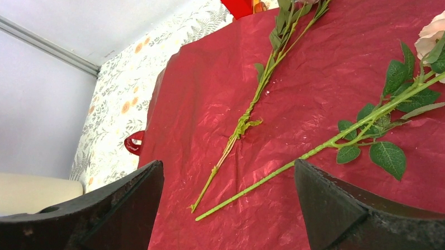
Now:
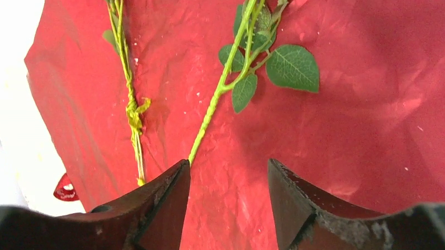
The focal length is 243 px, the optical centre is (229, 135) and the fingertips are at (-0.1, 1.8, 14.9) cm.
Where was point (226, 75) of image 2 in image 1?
[340, 138]
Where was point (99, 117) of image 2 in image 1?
[211, 110]
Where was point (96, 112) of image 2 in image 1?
[211, 106]
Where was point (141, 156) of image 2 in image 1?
[227, 153]
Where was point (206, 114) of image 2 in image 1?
[306, 153]
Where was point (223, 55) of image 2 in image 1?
[341, 125]
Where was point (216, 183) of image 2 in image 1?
[280, 201]
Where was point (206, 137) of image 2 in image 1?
[292, 167]
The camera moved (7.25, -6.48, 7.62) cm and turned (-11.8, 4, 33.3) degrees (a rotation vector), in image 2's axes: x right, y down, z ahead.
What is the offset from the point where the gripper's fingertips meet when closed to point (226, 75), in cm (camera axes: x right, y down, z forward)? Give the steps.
Same point in image 1: (340, 138)
Lens distortion: small
With the camera's turn undone = (340, 138) rotated by (11.8, -4, -33.3) degrees = (294, 32)
Parallax in x = 294 - 226 = 68 px
Pixels from centre = 294 - 229 = 65 px
Depth = (focal length * move right - pixels from centre * move ahead) / parallax = (243 * 7.25 - 65 * 7.62) / 68 = (1761.75 - 495.3) / 68 = 1266.45 / 68 = 18.6 cm
Right of the camera = (x - centre x) * depth / focal length = (226 - 229) * 18.6 / 243 = -0.2 cm
Down from the camera = (y - centre y) * depth / focal length = (75 - 135) * 18.6 / 243 = -4.6 cm
From the fingertips = (right, down, depth) - fingertips = (-0.2, -4.6, 18.6) - (-0.1, 1.8, 14.9) = (-0.1, -6.4, 3.7) cm
Between the fingers? no
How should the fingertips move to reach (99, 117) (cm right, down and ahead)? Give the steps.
Same point in image 1: (211, 110)
Lens distortion: small
With the camera's turn undone = (211, 110) rotated by (11.8, -4, -33.3) degrees = (168, 80)
Parallax in x = 168 - 99 = 69 px
Pixels from centre = 168 - 229 = -61 px
Depth = (focal length * move right - pixels from centre * move ahead) / parallax = (243 * 7.25 - (-61) * 7.62) / 69 = (1761.75 - (-464.82)) / 69 = 2226.57 / 69 = 32.3 cm
Right of the camera: about -17.6 cm
Down from the camera: about -2.4 cm
From the fingertips = (right, down, depth) - fingertips = (-17.6, -2.4, 32.3) - (-0.1, 1.8, 14.9) = (-17.5, -4.2, 17.4) cm
Between the fingers? no
